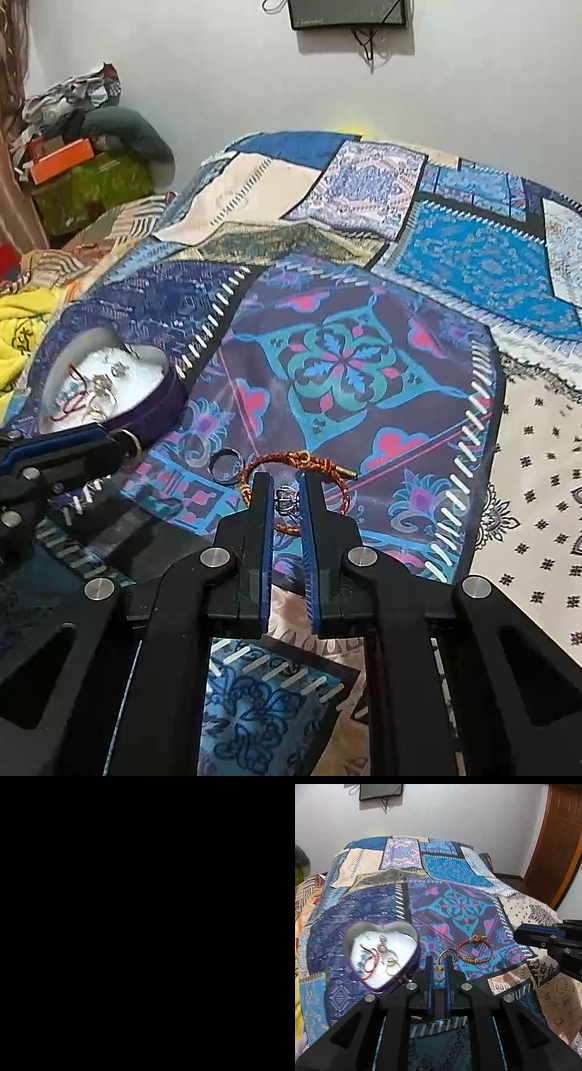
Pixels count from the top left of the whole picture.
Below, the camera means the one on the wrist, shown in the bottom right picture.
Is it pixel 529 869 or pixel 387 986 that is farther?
pixel 529 869

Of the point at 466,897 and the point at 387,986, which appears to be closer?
the point at 387,986

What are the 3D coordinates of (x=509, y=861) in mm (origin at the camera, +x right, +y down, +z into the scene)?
(1048, -970, 1635)

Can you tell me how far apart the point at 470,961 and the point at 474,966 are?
0.036ft

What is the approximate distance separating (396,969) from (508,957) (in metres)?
0.175

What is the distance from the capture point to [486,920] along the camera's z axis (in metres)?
0.248

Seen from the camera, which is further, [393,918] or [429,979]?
[393,918]

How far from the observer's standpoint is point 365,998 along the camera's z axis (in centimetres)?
6.3

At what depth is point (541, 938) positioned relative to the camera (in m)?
0.102

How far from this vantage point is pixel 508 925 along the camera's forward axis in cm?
25.7

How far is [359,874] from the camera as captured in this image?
0.394 meters

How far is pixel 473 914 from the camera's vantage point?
243 mm

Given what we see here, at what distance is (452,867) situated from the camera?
548mm

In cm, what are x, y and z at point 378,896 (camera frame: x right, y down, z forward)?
(-11.4, -5.9, 23.8)

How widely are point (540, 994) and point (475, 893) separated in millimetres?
251

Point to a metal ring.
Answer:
(442, 960)

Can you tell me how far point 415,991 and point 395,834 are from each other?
1451 millimetres

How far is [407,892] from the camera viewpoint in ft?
0.834
